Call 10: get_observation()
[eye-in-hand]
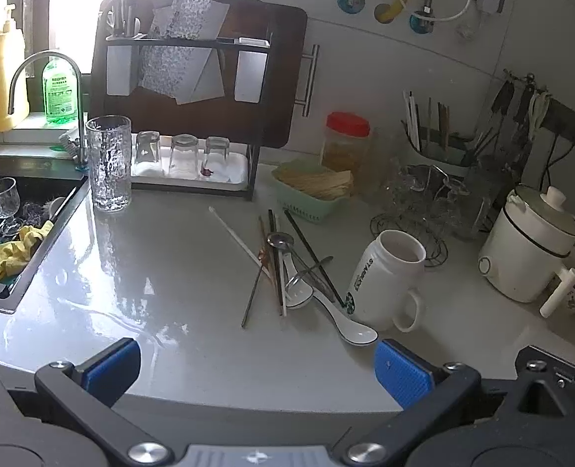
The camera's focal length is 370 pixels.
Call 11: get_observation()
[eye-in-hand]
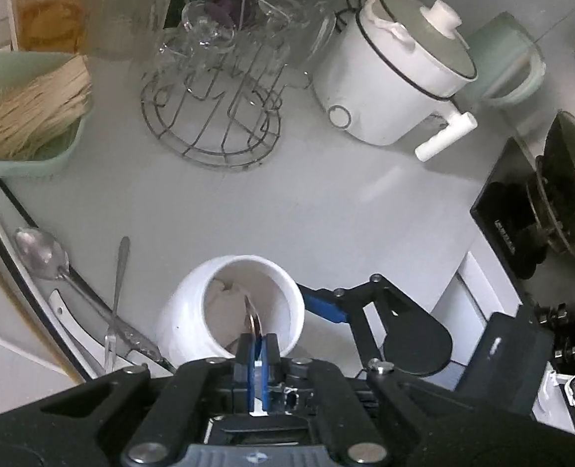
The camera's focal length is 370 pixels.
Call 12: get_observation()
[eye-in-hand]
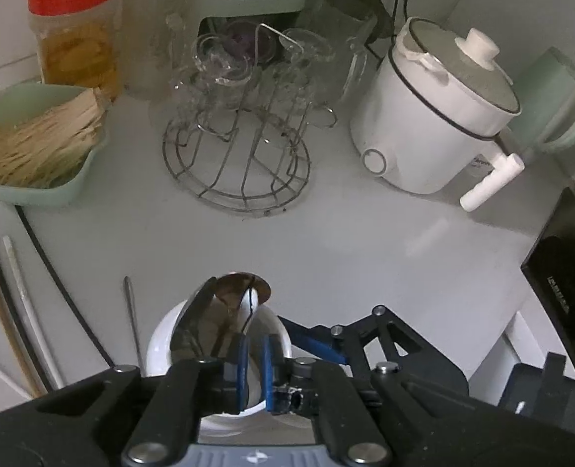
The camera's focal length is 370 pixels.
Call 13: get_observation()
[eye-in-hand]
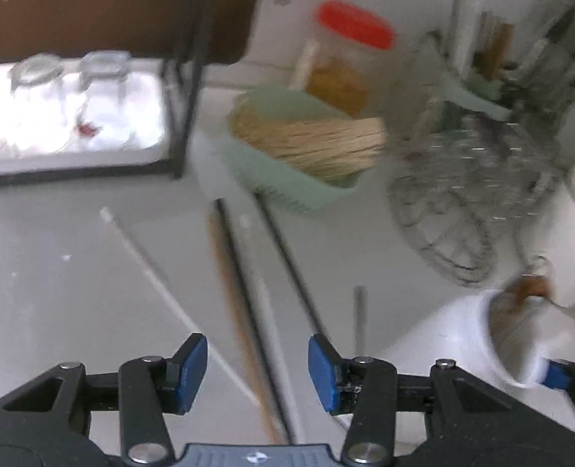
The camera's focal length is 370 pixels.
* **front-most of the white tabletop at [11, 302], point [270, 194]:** The white tabletop at [11, 302].
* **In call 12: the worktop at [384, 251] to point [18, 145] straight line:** 38.5 cm.
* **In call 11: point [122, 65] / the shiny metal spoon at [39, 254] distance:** 24.4 cm.
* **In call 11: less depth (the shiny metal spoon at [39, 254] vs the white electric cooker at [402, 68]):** The shiny metal spoon.
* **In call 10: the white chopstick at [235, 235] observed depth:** 61.1 cm.
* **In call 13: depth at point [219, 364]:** 24.4 cm.
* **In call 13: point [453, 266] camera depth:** 39.9 cm.
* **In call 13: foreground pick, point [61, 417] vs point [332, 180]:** Point [61, 417].
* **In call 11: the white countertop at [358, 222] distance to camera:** 44.9 cm.
